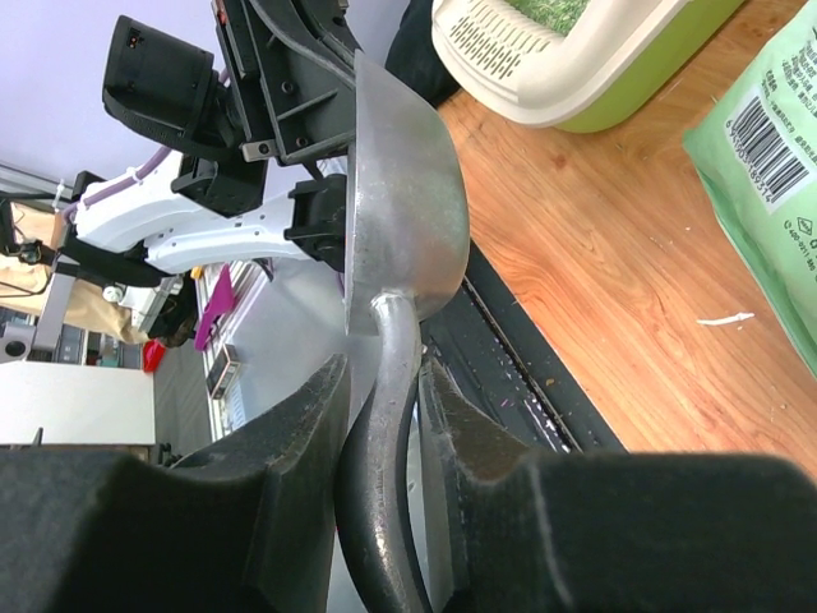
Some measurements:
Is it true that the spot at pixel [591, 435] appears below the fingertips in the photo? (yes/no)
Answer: yes
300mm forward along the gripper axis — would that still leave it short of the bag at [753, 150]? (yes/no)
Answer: no
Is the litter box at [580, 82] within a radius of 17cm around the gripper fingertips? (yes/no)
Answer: no
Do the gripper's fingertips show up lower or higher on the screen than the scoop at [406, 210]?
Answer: lower
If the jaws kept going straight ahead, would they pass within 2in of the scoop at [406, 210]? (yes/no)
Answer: yes
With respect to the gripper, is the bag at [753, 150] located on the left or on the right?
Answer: right
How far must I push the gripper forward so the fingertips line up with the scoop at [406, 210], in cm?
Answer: 3.4cm
